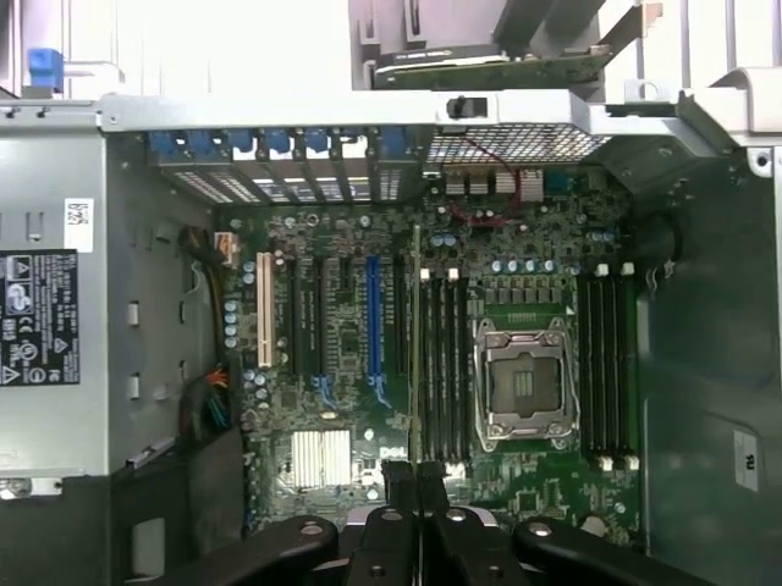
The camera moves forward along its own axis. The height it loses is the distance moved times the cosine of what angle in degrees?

7 deg

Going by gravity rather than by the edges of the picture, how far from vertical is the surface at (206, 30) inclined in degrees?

90 deg

